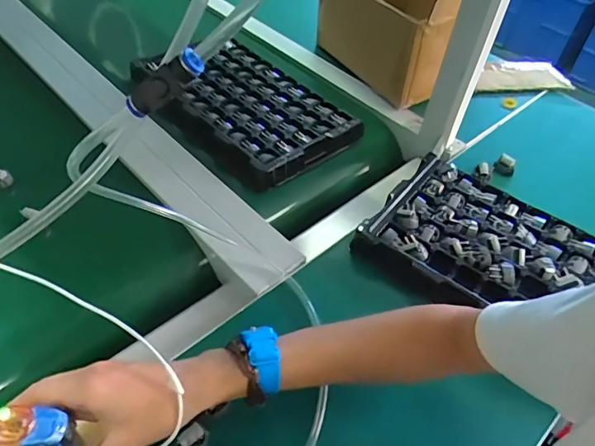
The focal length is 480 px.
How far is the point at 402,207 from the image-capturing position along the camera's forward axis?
1.960ft

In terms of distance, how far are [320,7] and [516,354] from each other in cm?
72.0

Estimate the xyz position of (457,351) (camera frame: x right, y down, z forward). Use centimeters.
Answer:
(13.4, 10.8, 39.9)

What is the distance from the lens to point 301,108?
75.3 cm

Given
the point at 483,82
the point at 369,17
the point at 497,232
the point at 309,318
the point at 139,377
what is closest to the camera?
the point at 139,377

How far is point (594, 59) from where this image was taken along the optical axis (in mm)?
1723

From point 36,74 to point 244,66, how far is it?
34.9 cm

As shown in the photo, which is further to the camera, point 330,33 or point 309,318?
point 330,33

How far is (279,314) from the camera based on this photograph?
0.528 m

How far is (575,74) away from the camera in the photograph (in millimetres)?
1785

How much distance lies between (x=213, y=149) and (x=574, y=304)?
19.81 inches

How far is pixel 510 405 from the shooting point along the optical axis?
0.459m

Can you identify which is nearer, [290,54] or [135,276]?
[135,276]

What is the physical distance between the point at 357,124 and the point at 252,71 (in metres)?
0.217

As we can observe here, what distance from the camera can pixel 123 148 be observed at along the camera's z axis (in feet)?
2.189

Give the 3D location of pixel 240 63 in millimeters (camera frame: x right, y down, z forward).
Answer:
(-99, -278, 828)

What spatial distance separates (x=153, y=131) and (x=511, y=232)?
1.689 ft

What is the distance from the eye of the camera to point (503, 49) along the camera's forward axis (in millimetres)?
2212

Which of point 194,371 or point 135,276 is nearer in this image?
point 194,371

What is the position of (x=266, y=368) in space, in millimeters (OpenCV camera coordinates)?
(-25, 118, 384)

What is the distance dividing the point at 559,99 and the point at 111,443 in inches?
32.89

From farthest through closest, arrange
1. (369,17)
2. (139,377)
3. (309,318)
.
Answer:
(369,17), (309,318), (139,377)

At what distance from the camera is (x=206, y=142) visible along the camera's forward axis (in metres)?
0.689
